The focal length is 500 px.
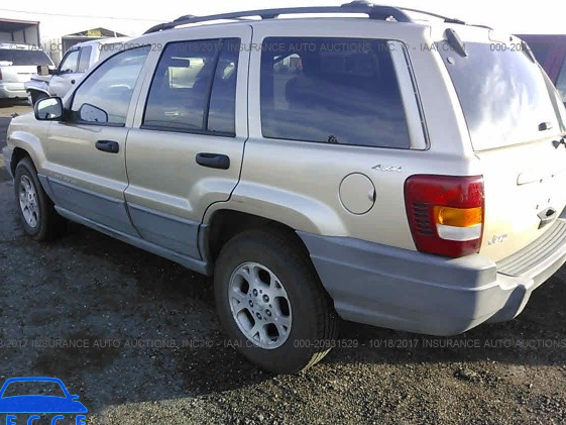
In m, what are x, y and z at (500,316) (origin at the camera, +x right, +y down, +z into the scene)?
(1.04, 0.50, 2.36)

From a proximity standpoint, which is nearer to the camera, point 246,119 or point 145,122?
point 246,119

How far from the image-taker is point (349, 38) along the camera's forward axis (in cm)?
245

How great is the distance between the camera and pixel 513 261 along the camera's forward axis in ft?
8.23

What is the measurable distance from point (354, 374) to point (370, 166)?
130 cm

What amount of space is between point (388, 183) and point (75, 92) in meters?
2.95

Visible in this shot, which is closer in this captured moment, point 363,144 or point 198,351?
point 363,144

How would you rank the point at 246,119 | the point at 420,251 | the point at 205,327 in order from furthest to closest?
the point at 205,327, the point at 246,119, the point at 420,251

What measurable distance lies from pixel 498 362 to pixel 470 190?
142 centimetres

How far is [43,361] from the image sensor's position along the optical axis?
2.92 meters

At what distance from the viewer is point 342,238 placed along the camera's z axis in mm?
2357

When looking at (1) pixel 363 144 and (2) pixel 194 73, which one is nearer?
(1) pixel 363 144

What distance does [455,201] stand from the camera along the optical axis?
2.10m

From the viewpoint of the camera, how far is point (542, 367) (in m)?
2.92

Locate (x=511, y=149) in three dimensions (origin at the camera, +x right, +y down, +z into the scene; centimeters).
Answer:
(109, -30, 237)

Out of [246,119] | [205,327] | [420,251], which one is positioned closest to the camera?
[420,251]

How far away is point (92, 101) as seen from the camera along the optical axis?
12.7 feet

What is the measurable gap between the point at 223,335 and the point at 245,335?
0.37 m

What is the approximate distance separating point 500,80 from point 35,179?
12.8ft

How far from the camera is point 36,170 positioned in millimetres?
4467

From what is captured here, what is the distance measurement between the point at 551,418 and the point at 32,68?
16.0 meters

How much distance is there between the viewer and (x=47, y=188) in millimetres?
4341

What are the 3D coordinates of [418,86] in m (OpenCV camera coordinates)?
(0.60, -0.56, 2.22)
